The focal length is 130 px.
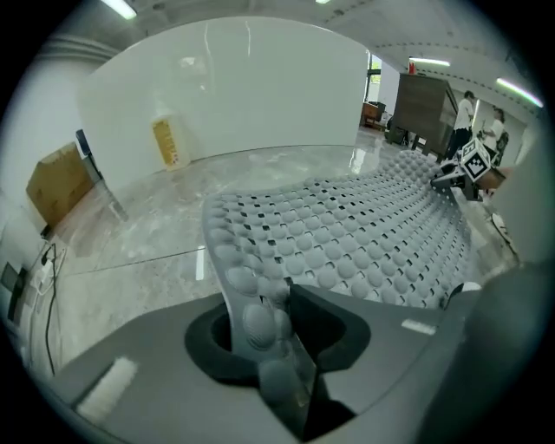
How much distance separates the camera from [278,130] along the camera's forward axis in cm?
49.9

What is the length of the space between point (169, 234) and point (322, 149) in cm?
61.7

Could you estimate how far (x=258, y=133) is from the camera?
48.8 cm

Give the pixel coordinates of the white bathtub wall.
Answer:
(233, 88)

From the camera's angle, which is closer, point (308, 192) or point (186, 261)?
point (186, 261)

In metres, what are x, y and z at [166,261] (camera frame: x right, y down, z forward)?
(-0.164, 0.061, 0.155)

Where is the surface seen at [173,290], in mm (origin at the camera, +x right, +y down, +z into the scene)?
(-130, 88, 128)

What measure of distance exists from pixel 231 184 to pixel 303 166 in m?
0.214

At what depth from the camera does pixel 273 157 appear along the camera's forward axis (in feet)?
1.428

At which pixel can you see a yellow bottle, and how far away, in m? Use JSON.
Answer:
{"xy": [167, 143], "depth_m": 0.343}

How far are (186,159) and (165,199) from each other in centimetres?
24.6

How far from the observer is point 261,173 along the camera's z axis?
33.9cm

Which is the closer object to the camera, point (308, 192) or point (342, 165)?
point (308, 192)

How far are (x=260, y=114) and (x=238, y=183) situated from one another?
36.0 cm

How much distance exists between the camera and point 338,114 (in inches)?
19.80

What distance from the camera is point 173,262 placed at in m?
0.155

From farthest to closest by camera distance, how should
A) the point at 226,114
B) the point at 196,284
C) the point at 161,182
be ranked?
the point at 226,114 → the point at 161,182 → the point at 196,284

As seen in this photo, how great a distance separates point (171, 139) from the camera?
0.339 metres

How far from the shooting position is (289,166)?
37.5cm
